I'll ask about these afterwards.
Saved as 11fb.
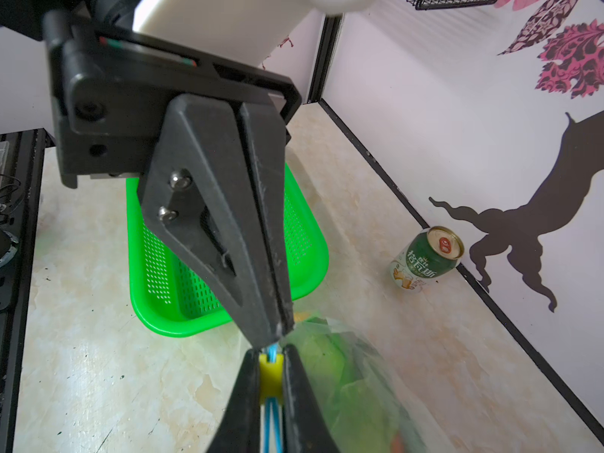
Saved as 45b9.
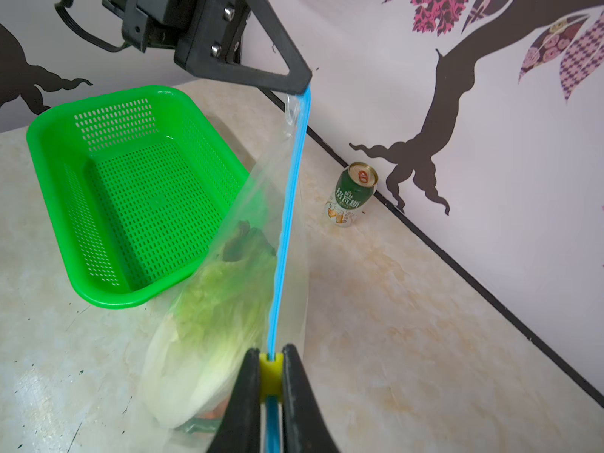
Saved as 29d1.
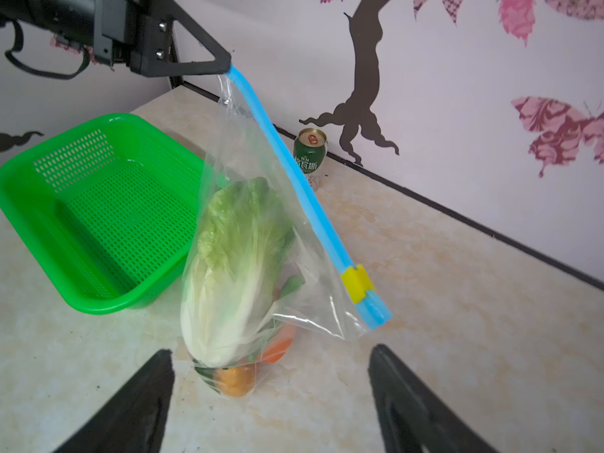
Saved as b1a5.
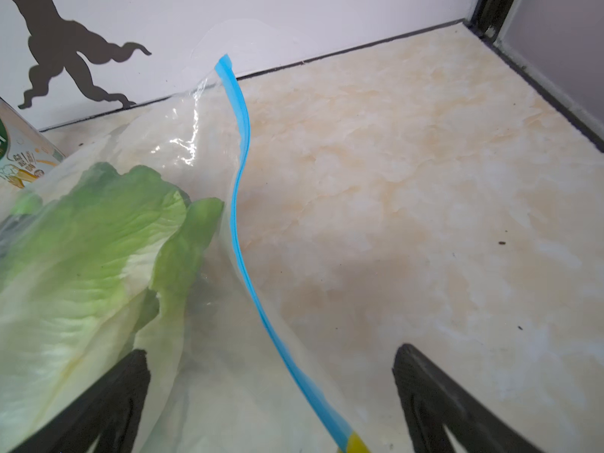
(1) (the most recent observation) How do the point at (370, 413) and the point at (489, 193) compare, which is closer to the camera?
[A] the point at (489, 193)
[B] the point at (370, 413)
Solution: B
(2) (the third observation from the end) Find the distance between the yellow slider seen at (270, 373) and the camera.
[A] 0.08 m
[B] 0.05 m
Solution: A
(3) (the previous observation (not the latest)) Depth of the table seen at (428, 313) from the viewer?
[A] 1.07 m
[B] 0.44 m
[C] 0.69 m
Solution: B
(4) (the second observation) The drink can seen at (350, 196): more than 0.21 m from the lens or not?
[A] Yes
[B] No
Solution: A
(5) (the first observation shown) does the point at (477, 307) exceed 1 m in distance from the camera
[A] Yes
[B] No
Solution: B
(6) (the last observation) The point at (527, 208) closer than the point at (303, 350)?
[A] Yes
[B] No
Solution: B
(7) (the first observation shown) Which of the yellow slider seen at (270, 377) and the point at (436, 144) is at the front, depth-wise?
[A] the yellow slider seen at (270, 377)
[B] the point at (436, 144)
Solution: A
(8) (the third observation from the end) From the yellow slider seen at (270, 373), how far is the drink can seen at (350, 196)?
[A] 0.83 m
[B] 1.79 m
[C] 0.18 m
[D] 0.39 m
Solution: D
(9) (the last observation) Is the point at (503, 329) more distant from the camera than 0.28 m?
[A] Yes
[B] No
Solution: B
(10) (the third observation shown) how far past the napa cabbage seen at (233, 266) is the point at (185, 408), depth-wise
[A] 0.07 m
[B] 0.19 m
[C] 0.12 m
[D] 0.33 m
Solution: C
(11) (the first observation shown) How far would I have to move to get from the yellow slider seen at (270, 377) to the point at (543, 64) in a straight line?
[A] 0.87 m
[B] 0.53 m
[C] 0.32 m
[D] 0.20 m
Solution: B
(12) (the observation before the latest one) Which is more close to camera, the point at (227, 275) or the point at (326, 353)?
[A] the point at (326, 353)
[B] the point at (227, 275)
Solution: B
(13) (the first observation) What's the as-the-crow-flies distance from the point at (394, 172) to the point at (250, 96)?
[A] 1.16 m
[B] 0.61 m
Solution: B
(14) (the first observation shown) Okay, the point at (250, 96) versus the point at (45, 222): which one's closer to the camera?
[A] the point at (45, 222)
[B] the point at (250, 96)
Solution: B
